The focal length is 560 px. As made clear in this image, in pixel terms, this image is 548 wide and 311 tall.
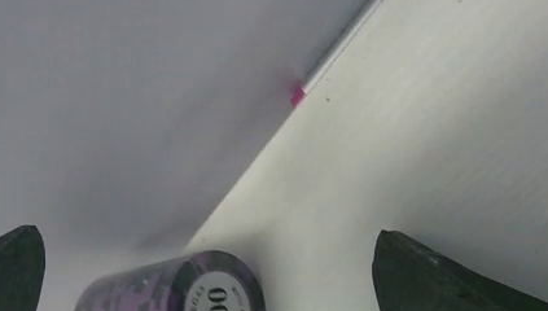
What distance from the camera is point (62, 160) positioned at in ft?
0.549

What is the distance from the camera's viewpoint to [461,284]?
10.5 cm

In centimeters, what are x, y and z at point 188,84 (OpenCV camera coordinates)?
(-2.6, -2.1, 16.6)

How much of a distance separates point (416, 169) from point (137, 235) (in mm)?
120

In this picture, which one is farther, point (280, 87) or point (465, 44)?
point (280, 87)

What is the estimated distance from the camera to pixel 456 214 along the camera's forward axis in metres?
0.140

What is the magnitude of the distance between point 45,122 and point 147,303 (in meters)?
0.063

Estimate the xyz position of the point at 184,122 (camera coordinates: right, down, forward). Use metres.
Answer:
(-0.029, -0.011, 0.179)

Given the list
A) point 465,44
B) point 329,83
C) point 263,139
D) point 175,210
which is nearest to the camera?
point 465,44

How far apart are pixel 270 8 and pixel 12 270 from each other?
95mm

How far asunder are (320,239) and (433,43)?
0.209 ft

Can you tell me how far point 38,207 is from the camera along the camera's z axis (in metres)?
0.180

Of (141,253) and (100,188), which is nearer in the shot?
(100,188)

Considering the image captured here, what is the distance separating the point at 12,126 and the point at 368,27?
10.2cm

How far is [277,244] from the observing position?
0.597 feet

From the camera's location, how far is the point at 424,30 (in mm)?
148

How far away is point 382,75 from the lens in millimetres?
157

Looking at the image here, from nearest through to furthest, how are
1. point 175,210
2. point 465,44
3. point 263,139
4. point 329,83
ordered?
point 465,44, point 329,83, point 263,139, point 175,210

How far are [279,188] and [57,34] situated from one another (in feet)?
0.276

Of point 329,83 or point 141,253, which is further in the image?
point 141,253

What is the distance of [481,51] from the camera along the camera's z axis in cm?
13.8

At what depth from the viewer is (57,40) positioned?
0.134 meters

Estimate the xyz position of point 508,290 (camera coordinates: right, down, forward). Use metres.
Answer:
(0.042, 0.024, 0.104)
